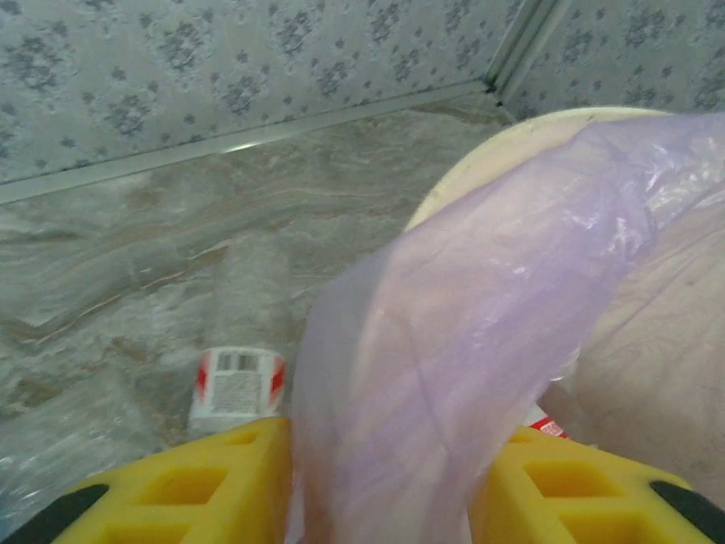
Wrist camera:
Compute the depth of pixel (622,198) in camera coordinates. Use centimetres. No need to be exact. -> 9 centimetres
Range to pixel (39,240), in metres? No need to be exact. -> 0.38 metres
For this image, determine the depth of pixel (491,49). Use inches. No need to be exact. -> 26 inches
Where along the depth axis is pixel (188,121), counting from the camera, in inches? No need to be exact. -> 19 inches
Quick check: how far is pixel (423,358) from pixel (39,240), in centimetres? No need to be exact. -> 43 centimetres
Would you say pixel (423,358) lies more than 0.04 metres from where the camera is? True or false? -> true
